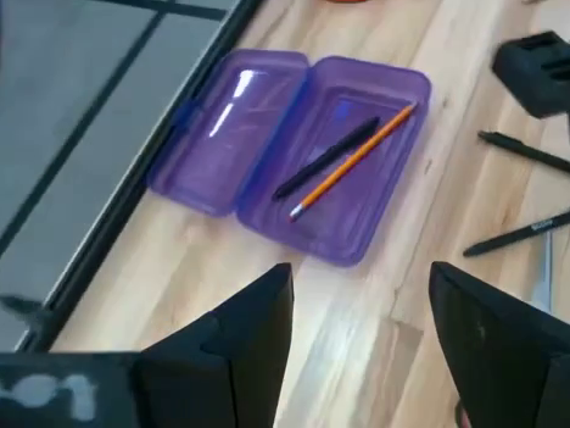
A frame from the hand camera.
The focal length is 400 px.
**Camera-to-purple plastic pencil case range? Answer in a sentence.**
The photo places the purple plastic pencil case at a depth of 47.2 cm.

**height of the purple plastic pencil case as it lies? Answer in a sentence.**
The purple plastic pencil case stands 3.6 cm high.

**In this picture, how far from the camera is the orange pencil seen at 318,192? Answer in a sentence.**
The distance between the lens and the orange pencil seen at 318,192 is 41.0 cm.

